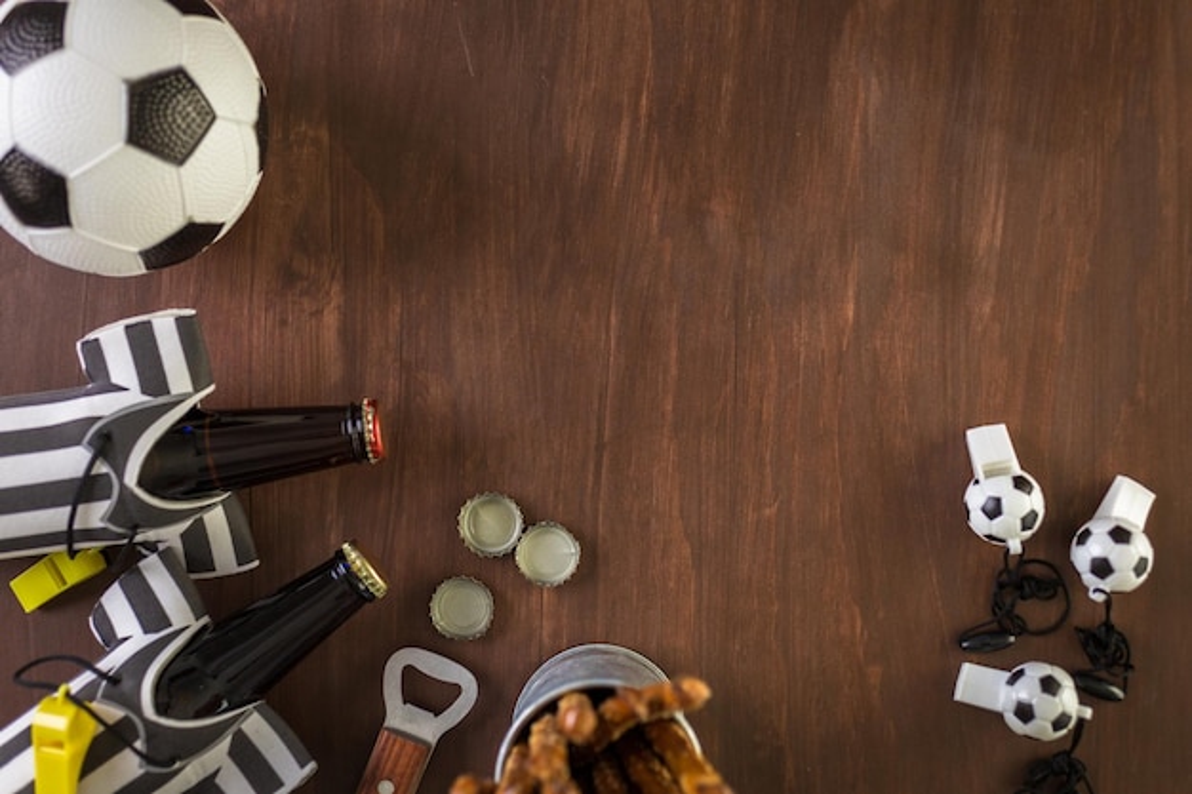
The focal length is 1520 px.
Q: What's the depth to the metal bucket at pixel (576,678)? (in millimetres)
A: Around 667 mm.
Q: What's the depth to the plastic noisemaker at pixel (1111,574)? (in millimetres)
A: Around 725 mm.
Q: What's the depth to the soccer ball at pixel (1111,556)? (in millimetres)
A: Around 723 mm.
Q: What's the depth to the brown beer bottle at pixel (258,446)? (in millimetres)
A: Around 682 mm.
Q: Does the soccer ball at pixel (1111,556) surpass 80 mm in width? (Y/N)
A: N.
